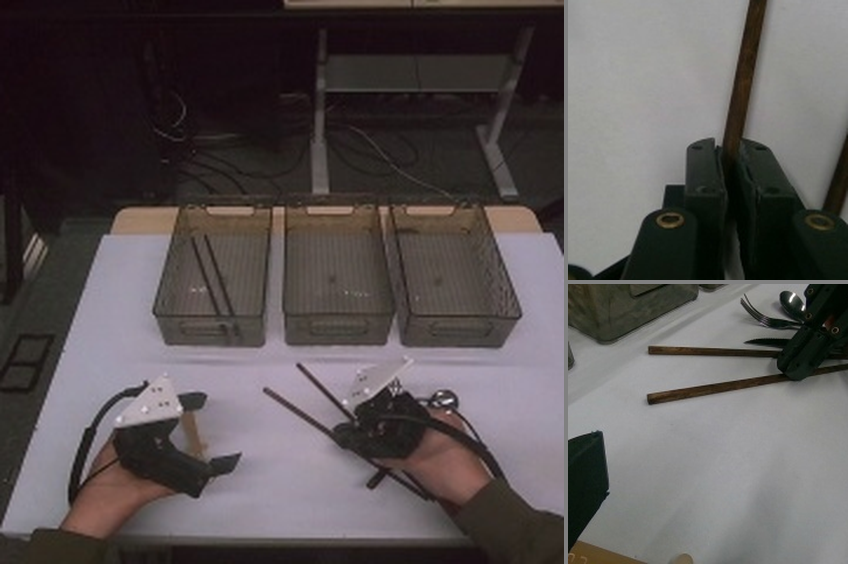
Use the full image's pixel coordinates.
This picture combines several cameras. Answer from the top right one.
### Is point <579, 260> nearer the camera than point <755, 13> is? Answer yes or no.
Yes

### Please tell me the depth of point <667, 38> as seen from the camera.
5.3 in

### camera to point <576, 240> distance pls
4.3 in

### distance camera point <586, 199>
4.4 in

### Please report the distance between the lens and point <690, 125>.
4.8 in

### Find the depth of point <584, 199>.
4.4 in

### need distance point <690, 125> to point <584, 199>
1.7 in

